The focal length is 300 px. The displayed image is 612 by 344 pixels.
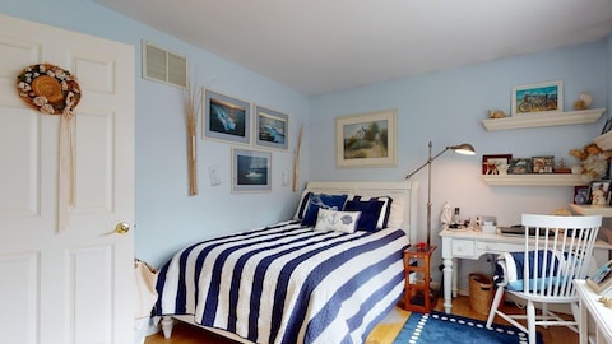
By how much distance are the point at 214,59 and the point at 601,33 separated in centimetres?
334

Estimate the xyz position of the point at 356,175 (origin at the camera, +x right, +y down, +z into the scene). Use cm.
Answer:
(66, 5, 381)

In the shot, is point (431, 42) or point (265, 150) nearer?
point (431, 42)

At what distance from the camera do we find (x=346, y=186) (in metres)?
3.69

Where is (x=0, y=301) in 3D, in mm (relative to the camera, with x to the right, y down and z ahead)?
(-1542, 661, 1579)

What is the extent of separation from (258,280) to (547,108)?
2977 mm

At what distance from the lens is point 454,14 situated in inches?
85.2

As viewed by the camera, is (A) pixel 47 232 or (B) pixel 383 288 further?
(B) pixel 383 288

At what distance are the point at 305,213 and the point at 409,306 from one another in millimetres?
1416

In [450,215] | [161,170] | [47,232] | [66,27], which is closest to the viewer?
[47,232]

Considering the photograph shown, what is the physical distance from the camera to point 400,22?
2.30 metres

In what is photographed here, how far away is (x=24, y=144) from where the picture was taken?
166 cm

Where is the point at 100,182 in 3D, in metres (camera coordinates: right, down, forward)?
(-1.21, 0.07, 1.84)

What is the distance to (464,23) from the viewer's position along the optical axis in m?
2.28

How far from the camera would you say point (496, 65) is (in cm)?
293

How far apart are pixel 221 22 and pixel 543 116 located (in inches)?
114

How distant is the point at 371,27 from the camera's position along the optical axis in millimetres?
2391

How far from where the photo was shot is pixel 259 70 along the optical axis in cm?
339

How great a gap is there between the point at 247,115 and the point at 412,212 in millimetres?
2095

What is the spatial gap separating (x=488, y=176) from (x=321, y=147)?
204 centimetres

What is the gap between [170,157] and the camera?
2.58 meters

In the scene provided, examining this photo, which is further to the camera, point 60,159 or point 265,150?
point 265,150

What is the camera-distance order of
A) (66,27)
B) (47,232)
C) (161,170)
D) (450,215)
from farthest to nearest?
(450,215) → (161,170) → (66,27) → (47,232)
